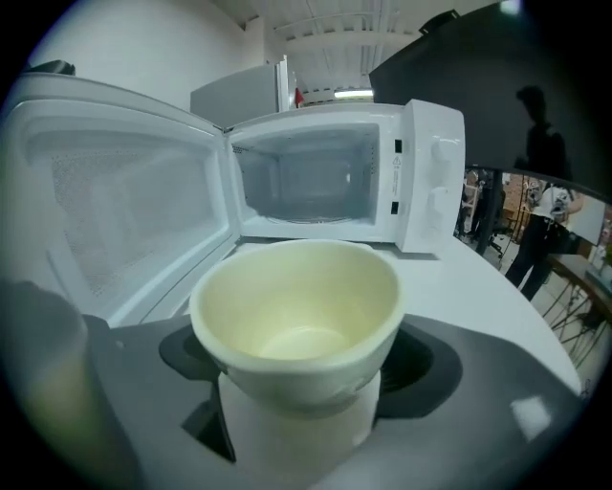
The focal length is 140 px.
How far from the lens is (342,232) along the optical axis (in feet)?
0.888

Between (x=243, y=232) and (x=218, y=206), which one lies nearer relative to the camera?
(x=218, y=206)

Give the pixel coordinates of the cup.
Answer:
[297, 322]

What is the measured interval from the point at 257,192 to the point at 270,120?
0.189 meters

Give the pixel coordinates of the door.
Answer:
(116,207)

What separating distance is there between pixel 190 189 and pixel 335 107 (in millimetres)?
272

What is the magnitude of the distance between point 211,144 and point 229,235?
0.186 m

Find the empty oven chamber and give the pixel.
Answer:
[312,187]

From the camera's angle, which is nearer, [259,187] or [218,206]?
[218,206]

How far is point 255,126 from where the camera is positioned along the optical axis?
0.222 metres

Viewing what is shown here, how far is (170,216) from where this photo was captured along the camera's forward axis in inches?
6.37

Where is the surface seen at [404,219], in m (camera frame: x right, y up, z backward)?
(0.168, 0.035, -0.213)

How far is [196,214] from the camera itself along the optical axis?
0.689ft

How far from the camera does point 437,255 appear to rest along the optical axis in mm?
216

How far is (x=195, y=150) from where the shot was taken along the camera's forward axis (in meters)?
0.189

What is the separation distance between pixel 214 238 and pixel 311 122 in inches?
10.47

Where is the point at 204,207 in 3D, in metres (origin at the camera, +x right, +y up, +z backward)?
(-0.182, 0.060, -0.226)

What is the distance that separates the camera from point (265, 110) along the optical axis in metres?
0.500

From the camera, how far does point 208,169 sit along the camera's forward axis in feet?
0.743

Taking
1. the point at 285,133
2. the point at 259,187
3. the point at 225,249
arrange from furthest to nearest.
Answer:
the point at 259,187, the point at 225,249, the point at 285,133
